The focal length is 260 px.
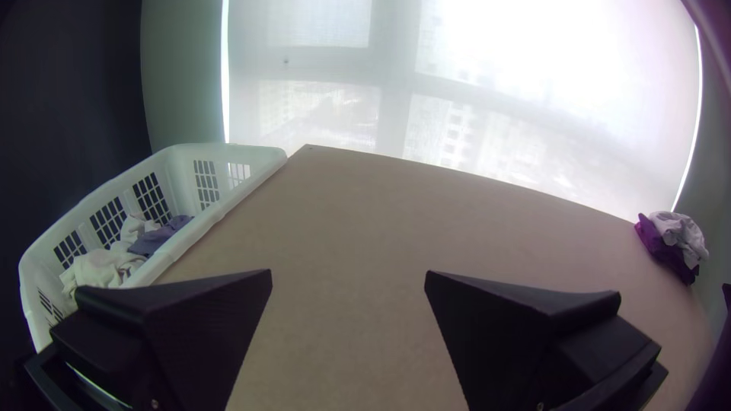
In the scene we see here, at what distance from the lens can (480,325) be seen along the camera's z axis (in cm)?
6.6

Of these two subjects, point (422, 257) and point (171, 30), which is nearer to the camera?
point (422, 257)

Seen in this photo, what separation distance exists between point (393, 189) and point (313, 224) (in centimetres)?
16.6

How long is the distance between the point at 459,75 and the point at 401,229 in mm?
517

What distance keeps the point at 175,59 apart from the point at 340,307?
43.49 inches

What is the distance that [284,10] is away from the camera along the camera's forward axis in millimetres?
590

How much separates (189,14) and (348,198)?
3.174 feet

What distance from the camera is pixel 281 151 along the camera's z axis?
50.2 cm

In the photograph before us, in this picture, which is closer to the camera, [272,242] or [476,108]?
[272,242]

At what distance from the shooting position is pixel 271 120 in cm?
79.2

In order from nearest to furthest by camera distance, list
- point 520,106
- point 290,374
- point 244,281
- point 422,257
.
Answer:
point 244,281 < point 290,374 < point 422,257 < point 520,106

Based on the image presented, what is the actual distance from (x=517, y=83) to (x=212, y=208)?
2.553 feet

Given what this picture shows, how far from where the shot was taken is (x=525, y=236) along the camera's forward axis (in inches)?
13.70

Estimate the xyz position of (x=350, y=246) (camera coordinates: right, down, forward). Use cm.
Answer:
(0.4, 4.3, 31.2)

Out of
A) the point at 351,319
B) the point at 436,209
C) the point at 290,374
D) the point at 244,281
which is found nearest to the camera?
the point at 244,281

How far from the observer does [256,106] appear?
778 millimetres

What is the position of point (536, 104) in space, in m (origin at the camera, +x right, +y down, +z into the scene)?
(0.541, -0.304, 0.562)

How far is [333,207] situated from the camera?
1.251 ft

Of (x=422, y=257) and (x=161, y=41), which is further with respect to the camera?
(x=161, y=41)

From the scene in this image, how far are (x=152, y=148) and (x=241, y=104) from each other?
0.675m

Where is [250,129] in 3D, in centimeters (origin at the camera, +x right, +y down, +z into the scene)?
(-33.2, -28.0, 82.7)

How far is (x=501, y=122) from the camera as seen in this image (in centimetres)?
62.3

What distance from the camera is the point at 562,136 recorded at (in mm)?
574
